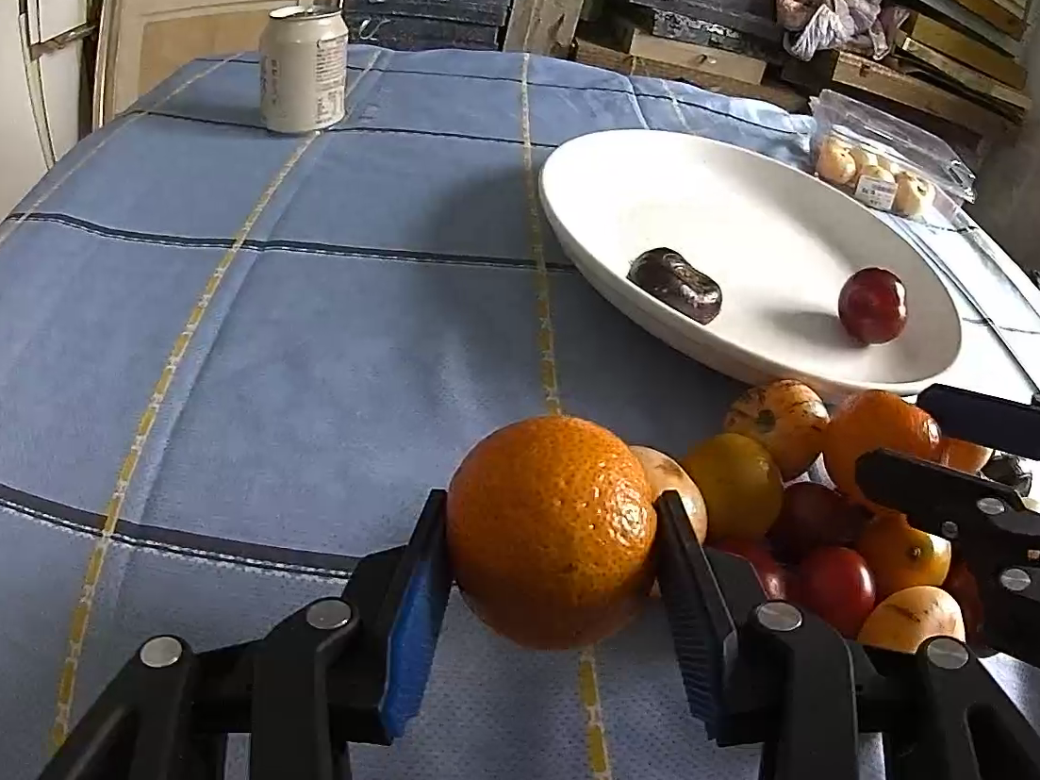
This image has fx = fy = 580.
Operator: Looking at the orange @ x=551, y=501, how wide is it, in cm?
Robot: About 3.9 cm.
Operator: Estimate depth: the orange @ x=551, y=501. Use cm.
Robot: About 9.8 cm.
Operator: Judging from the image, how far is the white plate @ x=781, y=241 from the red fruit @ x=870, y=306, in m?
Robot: About 0.106 m.
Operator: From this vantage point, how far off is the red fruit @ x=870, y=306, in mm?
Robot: About 266 mm.
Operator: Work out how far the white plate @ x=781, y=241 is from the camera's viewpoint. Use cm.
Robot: About 35.9 cm.
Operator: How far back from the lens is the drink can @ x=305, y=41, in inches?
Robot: About 12.6 in.
